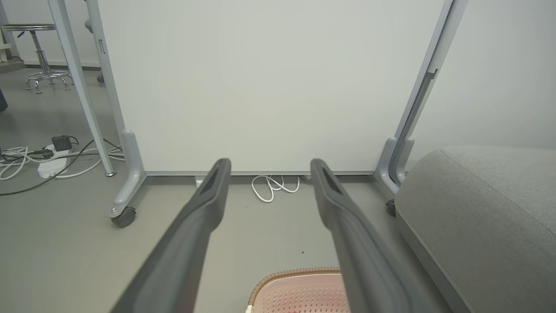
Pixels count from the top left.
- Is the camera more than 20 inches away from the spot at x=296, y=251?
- Yes
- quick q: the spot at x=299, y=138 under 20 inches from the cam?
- No
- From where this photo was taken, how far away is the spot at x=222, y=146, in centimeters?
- The spot at x=222, y=146 sits about 74.3 centimeters away.
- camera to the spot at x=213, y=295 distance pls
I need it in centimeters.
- 49.8 centimeters, roughly.
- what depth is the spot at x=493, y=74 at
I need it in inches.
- Roughly 28.1 inches.
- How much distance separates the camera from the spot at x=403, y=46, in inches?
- Maybe 25.4 inches.
